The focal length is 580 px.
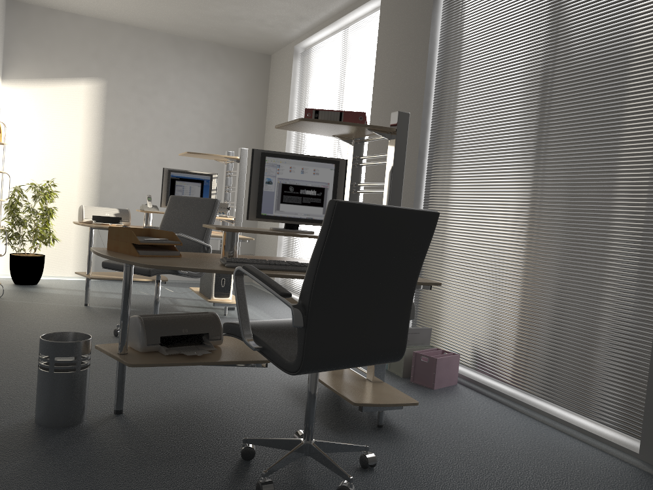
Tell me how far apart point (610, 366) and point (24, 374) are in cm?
303

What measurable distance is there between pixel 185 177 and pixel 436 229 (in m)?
2.61

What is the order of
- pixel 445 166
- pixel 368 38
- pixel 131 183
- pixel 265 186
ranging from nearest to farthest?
pixel 265 186 < pixel 445 166 < pixel 368 38 < pixel 131 183

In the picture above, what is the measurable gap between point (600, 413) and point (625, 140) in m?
1.35

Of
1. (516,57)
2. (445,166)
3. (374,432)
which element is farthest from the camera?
(445,166)

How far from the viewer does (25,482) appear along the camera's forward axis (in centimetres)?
197

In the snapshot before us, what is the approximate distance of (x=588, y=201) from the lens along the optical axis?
3010 mm

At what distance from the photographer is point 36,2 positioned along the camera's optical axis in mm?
6238

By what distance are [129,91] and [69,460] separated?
5492mm

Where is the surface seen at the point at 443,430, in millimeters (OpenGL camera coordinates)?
(570, -906, -2824)

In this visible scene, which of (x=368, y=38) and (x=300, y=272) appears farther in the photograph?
(x=368, y=38)

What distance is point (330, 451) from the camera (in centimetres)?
228

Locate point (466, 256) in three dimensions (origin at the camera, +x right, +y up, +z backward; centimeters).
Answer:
(94, -7, -387)

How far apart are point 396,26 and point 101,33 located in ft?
12.2

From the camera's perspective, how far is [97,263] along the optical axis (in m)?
6.82

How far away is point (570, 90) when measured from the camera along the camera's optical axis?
3.16 m

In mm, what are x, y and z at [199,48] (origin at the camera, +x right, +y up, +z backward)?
(-1548, 2408, -7113)

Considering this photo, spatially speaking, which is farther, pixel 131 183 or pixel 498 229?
pixel 131 183

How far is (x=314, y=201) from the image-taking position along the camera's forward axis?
312cm

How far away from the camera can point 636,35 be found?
111 inches

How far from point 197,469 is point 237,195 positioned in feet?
11.9

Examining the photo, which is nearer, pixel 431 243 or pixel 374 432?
pixel 374 432

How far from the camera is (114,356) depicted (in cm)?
262
